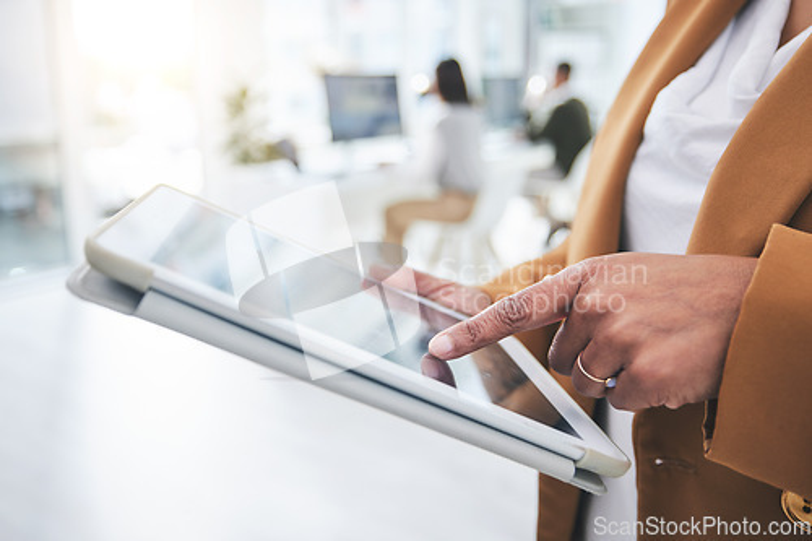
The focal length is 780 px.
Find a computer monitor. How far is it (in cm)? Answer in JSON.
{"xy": [362, 106], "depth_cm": 481.6}
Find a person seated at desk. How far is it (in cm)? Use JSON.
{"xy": [447, 160], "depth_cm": 452.0}
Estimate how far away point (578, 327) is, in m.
0.744
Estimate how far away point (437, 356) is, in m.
0.757
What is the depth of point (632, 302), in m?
0.718
